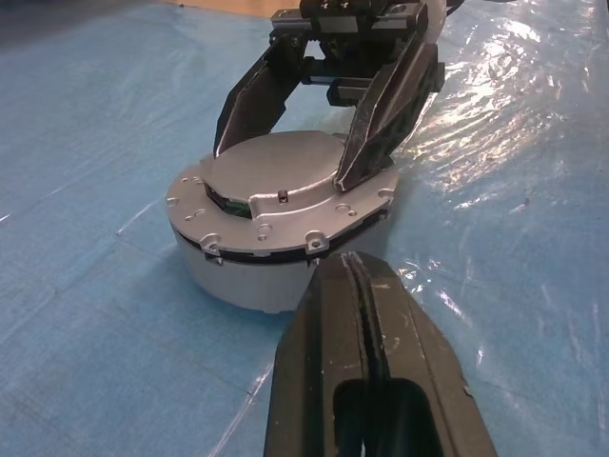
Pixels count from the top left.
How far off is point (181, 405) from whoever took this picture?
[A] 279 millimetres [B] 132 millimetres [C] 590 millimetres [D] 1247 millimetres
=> [B] 132 millimetres
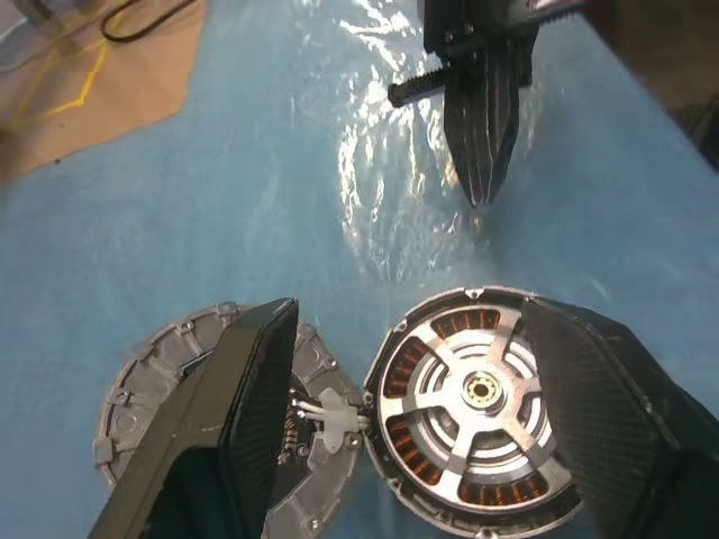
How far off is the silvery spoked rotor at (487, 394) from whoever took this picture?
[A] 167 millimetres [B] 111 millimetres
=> [A] 167 millimetres
